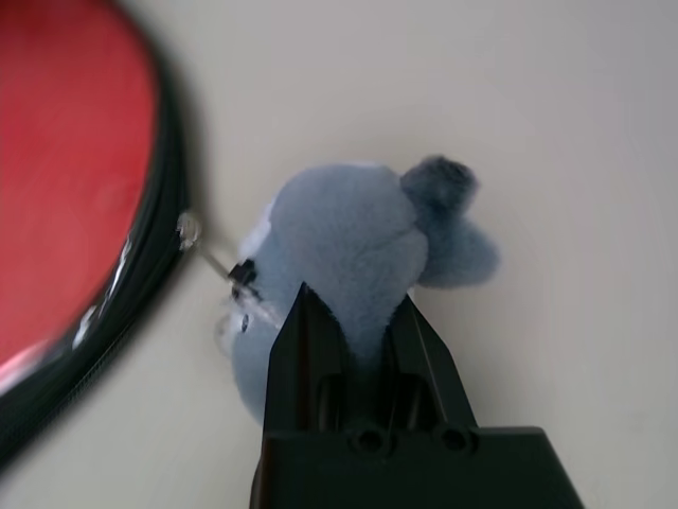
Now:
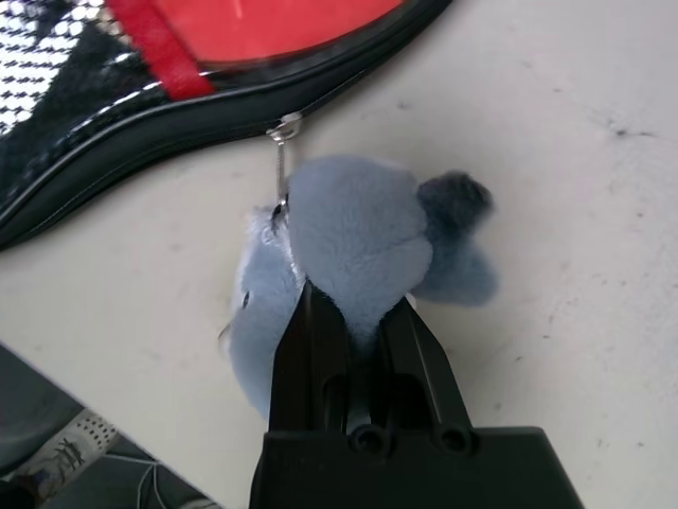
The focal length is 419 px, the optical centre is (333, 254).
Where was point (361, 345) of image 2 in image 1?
moved
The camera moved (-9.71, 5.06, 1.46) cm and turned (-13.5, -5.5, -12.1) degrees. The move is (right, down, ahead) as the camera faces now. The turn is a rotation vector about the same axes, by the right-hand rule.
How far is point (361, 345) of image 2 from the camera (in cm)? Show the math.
Same point in image 1: it moved, so can't triangulate
Depth ≈ 11.0 cm
